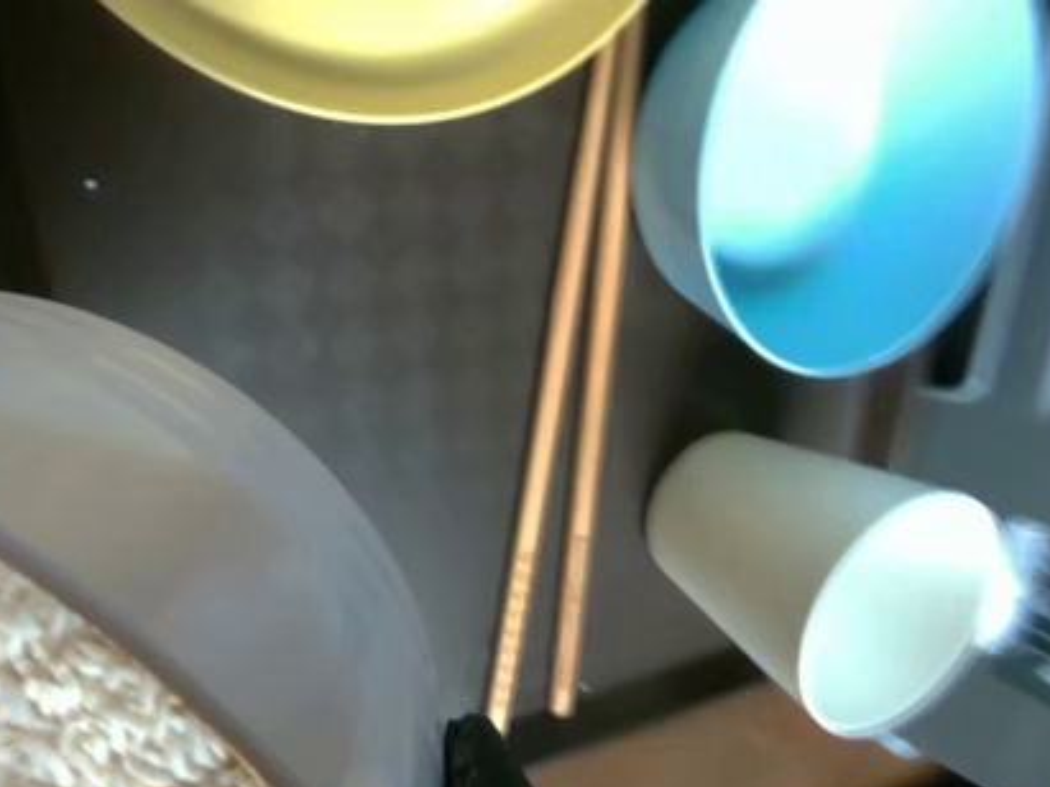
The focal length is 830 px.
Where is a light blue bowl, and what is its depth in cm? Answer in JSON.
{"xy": [836, 284], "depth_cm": 26.0}
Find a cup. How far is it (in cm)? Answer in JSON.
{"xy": [836, 560], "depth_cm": 21.4}
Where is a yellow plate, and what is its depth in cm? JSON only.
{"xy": [387, 62], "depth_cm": 20.0}
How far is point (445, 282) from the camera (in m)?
0.23
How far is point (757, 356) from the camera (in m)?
0.29
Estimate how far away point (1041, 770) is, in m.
0.30
